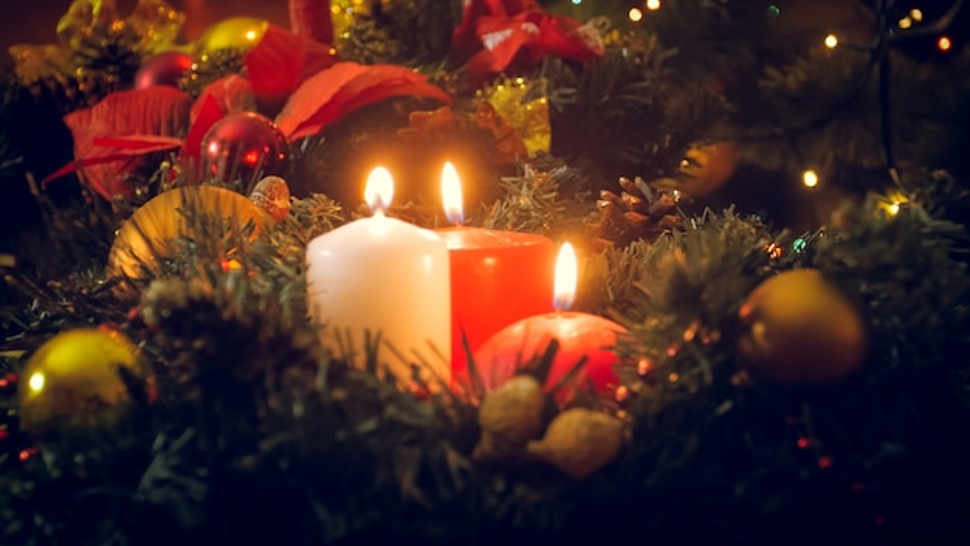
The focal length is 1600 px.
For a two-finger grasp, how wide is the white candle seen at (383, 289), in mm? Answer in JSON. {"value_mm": 59}
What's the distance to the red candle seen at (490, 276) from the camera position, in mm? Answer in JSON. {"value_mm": 711}
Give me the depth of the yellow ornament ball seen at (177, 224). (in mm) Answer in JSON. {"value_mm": 746}
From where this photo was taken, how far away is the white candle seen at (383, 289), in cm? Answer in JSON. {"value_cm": 65.1}
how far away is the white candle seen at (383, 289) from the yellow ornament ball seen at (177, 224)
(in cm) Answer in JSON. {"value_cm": 14.3}
